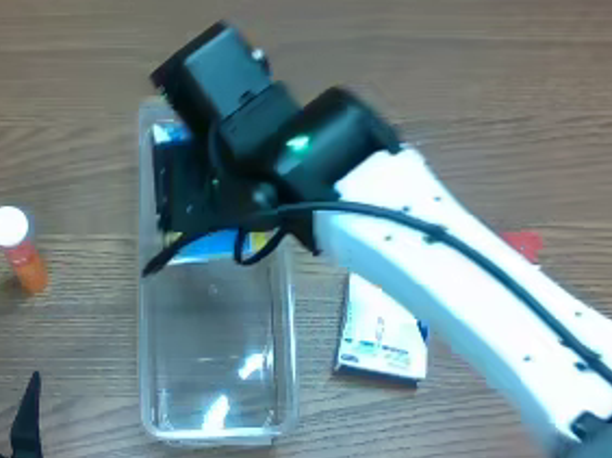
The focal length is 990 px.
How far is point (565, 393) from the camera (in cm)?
44.7
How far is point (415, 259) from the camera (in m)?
0.498
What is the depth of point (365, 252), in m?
0.526
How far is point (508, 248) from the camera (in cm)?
49.3
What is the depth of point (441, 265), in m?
0.493
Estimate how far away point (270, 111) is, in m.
0.598
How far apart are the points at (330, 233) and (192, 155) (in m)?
0.203
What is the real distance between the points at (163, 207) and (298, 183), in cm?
22.1
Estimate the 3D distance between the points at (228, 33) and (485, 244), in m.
0.203
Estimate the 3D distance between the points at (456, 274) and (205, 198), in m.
0.262
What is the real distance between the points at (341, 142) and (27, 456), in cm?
34.1
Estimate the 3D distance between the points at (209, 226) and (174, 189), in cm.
3.7
